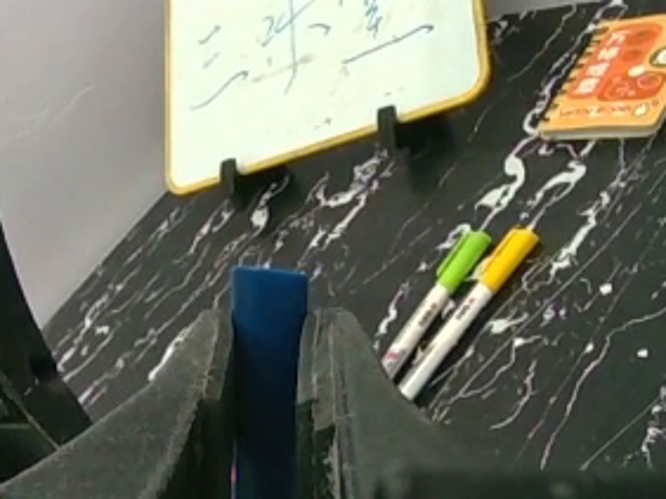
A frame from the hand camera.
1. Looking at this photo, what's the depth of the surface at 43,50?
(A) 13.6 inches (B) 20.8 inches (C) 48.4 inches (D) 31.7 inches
D
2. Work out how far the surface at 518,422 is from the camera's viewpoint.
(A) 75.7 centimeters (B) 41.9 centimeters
B
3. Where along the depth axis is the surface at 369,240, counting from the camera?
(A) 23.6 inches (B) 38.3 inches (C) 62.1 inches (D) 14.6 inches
A
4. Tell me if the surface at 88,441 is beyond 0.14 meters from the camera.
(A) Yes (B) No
B
